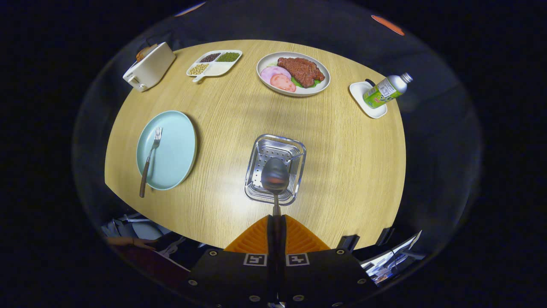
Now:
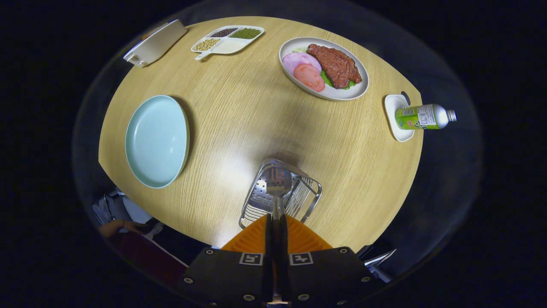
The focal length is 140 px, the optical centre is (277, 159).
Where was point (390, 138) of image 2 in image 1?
[365, 117]
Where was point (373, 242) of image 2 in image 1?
[392, 224]
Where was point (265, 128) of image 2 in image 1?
[257, 126]
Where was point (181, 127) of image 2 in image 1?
[188, 134]
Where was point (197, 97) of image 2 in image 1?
[199, 111]
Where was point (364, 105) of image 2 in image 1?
[332, 96]
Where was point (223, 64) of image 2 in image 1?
[215, 84]
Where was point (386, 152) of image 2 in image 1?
[365, 129]
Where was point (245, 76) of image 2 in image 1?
[234, 91]
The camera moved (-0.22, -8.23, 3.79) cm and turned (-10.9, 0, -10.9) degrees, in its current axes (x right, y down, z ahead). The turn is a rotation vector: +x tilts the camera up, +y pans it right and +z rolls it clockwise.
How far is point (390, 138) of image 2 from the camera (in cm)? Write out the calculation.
Match in image 1: (365, 117)
Lens distortion: too large to triangulate
Depth by eye ≈ 25.2 cm
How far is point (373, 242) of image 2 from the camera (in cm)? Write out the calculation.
Match in image 1: (392, 224)
Lens distortion: too large to triangulate
Depth by eye ≈ 30.2 cm
